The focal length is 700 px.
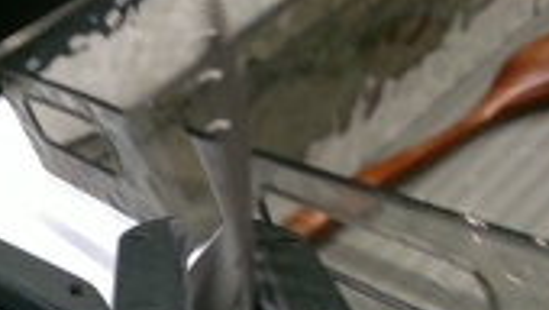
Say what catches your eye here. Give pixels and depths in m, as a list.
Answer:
- wooden spoon (486, 111): 0.323 m

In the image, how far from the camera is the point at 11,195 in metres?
0.401

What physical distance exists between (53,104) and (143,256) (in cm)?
25.4

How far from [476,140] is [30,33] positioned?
0.237 metres

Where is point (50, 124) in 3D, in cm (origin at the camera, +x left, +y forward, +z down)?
(11.7, 35.7, -1.7)

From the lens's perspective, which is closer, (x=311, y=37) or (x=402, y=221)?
(x=402, y=221)

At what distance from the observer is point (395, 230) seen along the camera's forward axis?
0.195 metres

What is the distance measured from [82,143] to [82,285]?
0.824ft

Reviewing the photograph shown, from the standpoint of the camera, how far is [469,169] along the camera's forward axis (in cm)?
30.8

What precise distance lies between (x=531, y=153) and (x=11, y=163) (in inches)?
11.74

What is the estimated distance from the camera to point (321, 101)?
0.298 metres

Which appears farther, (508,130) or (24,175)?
(24,175)

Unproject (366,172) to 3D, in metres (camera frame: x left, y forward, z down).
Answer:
(-0.036, 0.305, 0.008)

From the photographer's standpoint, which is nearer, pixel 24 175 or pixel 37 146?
pixel 37 146

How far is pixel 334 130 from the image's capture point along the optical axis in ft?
1.018

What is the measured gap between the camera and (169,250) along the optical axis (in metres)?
0.090

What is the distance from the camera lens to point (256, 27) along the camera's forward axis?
306mm

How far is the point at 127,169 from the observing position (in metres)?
0.306
